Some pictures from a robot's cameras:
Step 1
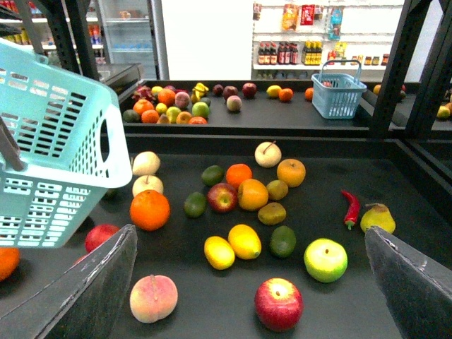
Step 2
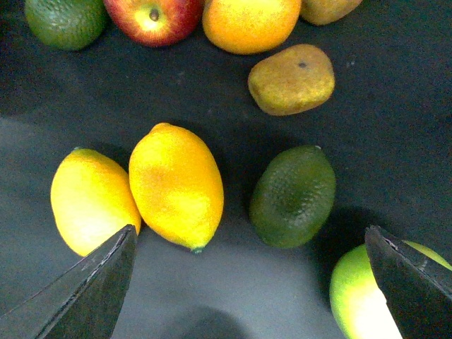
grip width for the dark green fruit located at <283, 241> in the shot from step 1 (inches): 2.2
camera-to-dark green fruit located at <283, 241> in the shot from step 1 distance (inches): 24.3
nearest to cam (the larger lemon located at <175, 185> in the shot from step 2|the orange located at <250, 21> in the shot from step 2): larger lemon
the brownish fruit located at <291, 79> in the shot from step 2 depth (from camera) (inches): 8.7
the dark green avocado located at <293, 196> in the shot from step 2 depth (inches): 7.5
